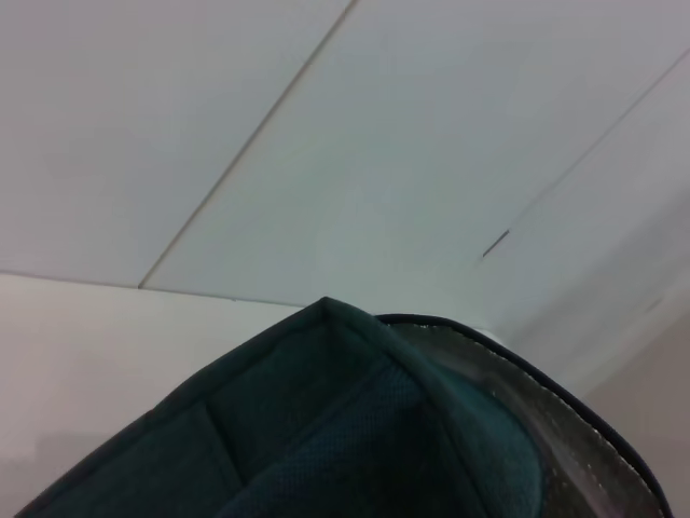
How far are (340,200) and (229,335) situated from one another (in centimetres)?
13.2

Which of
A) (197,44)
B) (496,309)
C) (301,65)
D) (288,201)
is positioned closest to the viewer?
(197,44)

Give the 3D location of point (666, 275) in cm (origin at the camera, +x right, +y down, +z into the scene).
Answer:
(57.7, 2.4, 116.4)

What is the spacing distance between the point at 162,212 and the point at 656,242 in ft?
2.696

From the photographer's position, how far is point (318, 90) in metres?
0.398

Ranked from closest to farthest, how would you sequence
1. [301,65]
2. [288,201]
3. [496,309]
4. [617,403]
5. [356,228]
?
[301,65]
[288,201]
[356,228]
[496,309]
[617,403]

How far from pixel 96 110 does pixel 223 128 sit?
0.075m

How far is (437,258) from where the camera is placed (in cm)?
65.3

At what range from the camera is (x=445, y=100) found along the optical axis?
0.470m

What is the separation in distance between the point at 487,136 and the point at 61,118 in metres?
0.332

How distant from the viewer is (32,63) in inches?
11.76

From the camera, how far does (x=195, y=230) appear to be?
0.436 metres

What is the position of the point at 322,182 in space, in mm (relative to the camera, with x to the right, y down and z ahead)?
(-11, -57, 468)

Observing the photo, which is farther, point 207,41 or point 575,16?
point 575,16

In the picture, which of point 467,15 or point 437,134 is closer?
point 467,15

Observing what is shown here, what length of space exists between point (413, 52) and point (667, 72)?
0.326 metres

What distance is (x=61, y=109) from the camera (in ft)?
1.058

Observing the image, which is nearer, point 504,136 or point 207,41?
point 207,41

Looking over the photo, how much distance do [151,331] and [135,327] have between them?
0.012m

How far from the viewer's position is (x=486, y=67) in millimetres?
466

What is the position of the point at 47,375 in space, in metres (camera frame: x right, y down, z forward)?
(-0.155, 0.061, 0.356)

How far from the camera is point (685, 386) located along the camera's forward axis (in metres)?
1.559

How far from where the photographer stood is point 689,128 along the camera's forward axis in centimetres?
73.2
